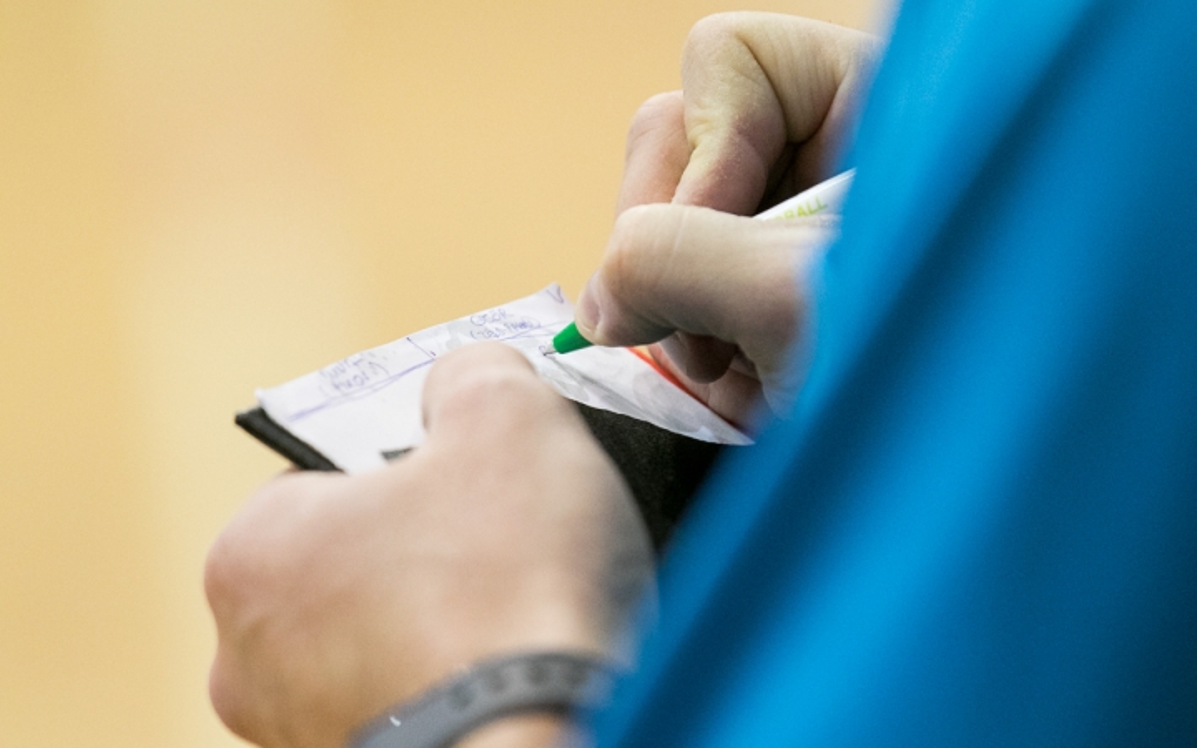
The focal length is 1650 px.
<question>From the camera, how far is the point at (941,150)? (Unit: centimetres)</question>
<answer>roughly 23.5 cm</answer>
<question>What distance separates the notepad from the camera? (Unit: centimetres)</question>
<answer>roughly 35.1 cm</answer>
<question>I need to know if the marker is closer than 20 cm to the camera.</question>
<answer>no</answer>
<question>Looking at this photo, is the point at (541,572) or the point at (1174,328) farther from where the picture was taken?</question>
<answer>the point at (541,572)</answer>
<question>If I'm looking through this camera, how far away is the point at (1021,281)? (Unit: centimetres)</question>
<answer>roughly 23.2 cm</answer>
